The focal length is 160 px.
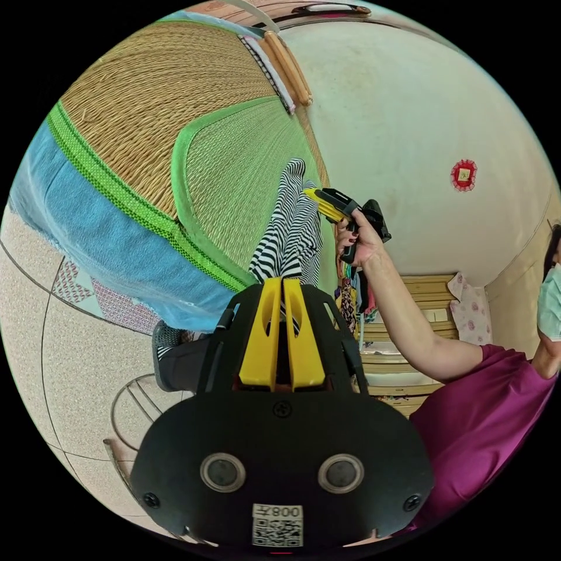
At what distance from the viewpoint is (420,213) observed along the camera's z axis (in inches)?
43.05

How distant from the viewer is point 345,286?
1.312m

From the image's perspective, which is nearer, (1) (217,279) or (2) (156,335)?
(1) (217,279)

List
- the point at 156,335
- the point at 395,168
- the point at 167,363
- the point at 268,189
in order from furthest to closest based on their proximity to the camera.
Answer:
1. the point at 395,168
2. the point at 156,335
3. the point at 167,363
4. the point at 268,189

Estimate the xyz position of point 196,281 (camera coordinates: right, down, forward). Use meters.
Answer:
(-0.093, -0.004, 0.167)

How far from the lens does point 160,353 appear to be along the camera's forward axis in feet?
1.837

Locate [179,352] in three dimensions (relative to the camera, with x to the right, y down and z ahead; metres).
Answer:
(-0.318, 0.208, 0.431)

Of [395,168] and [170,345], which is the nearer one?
[170,345]

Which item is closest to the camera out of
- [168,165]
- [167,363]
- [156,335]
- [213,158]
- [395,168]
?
[168,165]

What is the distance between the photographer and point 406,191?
980 mm

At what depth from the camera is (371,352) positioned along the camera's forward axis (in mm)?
1857

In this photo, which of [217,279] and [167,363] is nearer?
[217,279]

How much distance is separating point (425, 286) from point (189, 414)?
8.801 feet

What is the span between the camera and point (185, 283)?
16.1cm

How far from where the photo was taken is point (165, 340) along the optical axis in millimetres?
598

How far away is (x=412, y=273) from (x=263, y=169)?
8.261 ft

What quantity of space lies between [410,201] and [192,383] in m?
1.805

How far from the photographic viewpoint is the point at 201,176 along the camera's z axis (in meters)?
0.137

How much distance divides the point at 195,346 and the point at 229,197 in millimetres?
400

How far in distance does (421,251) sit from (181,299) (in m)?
2.246

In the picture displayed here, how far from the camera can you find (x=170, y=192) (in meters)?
0.112

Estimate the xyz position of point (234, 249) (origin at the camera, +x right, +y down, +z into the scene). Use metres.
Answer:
(-0.057, -0.044, 0.194)

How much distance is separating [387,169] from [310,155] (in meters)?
0.705
